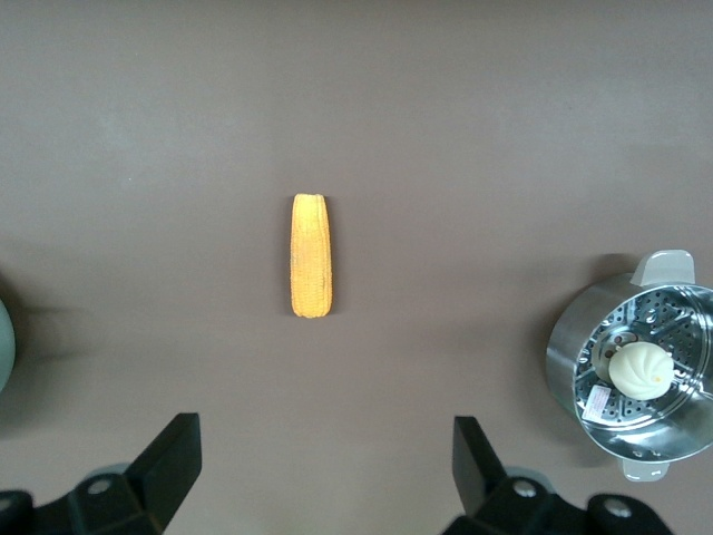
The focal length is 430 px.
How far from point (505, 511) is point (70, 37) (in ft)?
2.11

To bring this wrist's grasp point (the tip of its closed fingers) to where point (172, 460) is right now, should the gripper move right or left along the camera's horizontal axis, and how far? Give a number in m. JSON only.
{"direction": "left", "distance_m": 0.045}

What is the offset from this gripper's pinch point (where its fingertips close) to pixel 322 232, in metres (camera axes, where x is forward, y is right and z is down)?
(0.358, -0.034, -0.104)

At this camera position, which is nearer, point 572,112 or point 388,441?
point 572,112

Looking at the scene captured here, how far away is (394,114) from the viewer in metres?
0.54

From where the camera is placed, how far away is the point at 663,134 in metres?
0.55

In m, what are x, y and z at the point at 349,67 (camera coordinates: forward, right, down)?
(0.523, -0.012, -0.246)

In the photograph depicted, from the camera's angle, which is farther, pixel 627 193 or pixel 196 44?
pixel 627 193

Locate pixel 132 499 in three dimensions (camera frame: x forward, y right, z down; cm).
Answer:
(10.5, -5.6, 5.7)

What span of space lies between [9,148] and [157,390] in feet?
1.17

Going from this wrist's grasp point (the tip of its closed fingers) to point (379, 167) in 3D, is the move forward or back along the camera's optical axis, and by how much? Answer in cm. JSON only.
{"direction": "forward", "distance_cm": 38.2}

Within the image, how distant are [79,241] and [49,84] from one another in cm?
19.0

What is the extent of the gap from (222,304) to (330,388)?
0.610ft

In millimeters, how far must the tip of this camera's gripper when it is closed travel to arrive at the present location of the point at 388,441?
490

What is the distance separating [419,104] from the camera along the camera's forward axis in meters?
0.53

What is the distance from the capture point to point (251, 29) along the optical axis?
0.51 metres

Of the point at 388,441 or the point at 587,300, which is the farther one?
the point at 388,441

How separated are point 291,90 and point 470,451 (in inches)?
19.60

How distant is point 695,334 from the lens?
0.58 meters

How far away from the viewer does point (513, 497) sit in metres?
0.10

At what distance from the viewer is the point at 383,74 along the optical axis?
52.6cm

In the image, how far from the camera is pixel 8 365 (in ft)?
1.77

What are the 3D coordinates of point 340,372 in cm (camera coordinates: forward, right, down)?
(59.3, -2.6, 14.2)

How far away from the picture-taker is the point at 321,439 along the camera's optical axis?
24.01 inches

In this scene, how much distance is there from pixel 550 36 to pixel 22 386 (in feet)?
2.71
